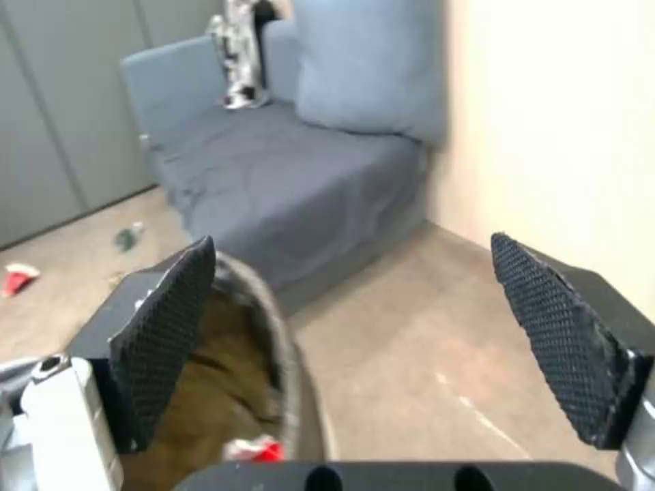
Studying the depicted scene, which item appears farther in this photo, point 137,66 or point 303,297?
point 137,66

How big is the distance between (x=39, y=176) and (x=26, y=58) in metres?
0.434

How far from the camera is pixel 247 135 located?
1374 mm

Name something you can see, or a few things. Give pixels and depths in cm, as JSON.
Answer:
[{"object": "sofa", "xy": [287, 184], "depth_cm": 97.0}]

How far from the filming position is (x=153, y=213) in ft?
5.813

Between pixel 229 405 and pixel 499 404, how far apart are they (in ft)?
1.914

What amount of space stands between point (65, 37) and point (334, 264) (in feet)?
5.539

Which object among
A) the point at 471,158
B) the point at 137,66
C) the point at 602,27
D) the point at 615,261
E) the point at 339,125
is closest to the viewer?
the point at 602,27

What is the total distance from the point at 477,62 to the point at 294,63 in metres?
0.850

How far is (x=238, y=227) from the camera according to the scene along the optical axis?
850mm

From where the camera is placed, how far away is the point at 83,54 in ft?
5.556

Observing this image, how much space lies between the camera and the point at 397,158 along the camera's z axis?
3.465 ft

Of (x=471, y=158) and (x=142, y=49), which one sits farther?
(x=142, y=49)

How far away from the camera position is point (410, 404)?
0.757 m

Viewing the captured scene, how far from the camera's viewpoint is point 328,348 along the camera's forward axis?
0.911m

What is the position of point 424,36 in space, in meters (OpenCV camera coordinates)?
(0.275, -0.452, 0.948)

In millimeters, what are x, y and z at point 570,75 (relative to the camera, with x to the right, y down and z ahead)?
(540, -286, 734)

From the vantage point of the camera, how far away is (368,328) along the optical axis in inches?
36.99
